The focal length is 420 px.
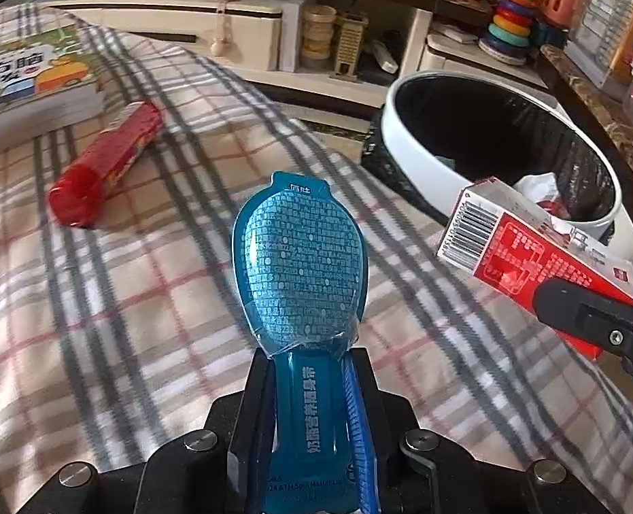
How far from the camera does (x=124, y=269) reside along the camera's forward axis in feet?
0.61

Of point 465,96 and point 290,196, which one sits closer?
point 290,196

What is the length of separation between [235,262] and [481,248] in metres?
0.09

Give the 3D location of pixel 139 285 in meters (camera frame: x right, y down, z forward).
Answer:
(-0.082, 0.013, 0.182)

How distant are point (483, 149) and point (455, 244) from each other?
274 mm

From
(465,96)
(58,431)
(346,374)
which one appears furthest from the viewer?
(465,96)

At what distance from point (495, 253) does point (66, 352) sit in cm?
18.1

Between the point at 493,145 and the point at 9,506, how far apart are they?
454 millimetres

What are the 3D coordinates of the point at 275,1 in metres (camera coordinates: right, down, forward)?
(-0.113, -0.719, 1.020)

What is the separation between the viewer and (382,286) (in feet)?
0.67

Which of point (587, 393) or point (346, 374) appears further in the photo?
point (587, 393)

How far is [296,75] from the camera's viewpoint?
113.4 cm

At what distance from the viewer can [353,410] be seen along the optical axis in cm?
9.5

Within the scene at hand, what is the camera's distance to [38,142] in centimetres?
24.7

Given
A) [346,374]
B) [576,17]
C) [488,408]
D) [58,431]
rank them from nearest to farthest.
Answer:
1. [346,374]
2. [58,431]
3. [488,408]
4. [576,17]

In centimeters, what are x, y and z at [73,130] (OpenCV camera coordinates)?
(-17.8, -9.3, 26.0)

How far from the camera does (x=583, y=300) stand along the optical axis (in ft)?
0.41

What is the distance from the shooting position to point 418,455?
7.3 cm

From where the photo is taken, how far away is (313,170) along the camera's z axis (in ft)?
0.82

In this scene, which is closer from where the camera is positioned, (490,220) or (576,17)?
(490,220)

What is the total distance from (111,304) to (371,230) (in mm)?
139

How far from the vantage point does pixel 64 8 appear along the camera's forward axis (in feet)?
3.29

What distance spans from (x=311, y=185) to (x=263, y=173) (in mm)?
121
